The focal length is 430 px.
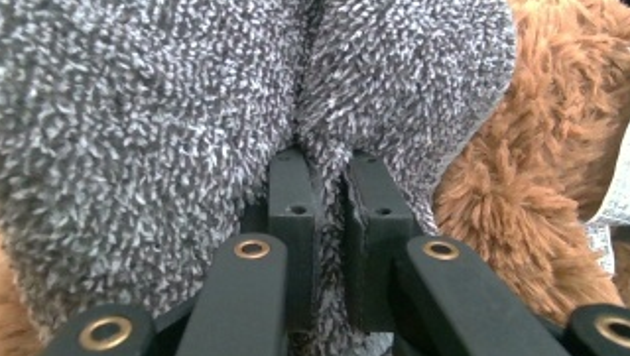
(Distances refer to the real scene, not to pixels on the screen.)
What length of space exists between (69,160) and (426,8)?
9.0 centimetres

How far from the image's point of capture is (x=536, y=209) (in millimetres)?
155

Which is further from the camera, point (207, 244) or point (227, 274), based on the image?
point (207, 244)

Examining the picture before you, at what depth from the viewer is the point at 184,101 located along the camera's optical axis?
0.315ft

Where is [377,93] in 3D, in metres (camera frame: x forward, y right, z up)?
(0.106, 0.015, 0.021)

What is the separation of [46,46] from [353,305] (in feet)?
0.272

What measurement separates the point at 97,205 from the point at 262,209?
36 millimetres

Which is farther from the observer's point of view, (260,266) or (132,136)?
(132,136)

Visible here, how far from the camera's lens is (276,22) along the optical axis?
11.0 cm

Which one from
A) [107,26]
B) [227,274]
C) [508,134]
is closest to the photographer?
[227,274]

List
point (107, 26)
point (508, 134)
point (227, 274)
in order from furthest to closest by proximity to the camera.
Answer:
1. point (508, 134)
2. point (107, 26)
3. point (227, 274)

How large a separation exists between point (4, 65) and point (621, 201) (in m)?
0.204

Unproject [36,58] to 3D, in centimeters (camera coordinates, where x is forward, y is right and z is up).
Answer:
(8.2, -5.5, 2.4)

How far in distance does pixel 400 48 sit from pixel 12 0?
8.3cm

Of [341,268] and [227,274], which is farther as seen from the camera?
[341,268]

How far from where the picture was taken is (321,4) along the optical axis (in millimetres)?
112

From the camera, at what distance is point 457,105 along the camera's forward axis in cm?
11.4

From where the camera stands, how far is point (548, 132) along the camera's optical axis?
0.528 ft

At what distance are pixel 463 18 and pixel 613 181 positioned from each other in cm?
10.4

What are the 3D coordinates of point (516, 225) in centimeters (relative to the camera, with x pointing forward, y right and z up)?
(15.2, 7.0, -1.7)

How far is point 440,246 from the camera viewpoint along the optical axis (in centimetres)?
7.9

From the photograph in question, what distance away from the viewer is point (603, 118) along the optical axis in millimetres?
167

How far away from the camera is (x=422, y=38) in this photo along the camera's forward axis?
0.107 metres
